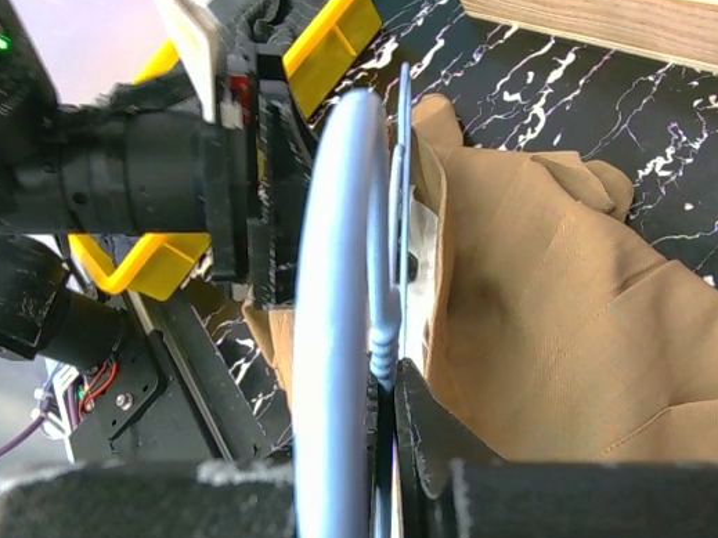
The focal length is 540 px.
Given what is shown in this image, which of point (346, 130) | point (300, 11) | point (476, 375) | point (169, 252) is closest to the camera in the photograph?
point (346, 130)

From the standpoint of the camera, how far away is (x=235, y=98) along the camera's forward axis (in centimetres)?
22.2

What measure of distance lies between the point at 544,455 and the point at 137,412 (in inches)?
13.97

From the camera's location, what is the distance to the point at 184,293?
511 mm

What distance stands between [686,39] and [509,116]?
0.395ft

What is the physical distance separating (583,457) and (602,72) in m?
0.280

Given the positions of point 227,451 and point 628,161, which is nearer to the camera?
point 628,161

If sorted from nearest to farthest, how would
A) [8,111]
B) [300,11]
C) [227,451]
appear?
[8,111] < [227,451] < [300,11]

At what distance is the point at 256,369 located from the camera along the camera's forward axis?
41.8cm

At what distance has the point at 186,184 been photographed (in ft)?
0.770

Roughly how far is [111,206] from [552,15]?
1.107ft

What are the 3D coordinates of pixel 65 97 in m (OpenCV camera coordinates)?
(-0.352, -0.206, 0.682)

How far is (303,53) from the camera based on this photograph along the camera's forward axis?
48.4 centimetres

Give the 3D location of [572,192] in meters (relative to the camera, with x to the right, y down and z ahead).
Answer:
(0.110, -0.039, 0.275)

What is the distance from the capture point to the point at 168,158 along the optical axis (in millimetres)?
232

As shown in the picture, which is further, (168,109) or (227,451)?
(227,451)

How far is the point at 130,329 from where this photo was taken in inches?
20.16

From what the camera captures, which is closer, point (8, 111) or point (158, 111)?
point (8, 111)

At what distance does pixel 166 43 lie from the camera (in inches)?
25.21

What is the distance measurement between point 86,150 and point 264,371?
0.225 meters

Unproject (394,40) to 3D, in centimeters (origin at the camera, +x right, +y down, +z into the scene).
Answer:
(3.5, -21.5, 52.0)

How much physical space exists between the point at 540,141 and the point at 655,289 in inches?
6.54

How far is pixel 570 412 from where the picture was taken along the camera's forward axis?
222 mm
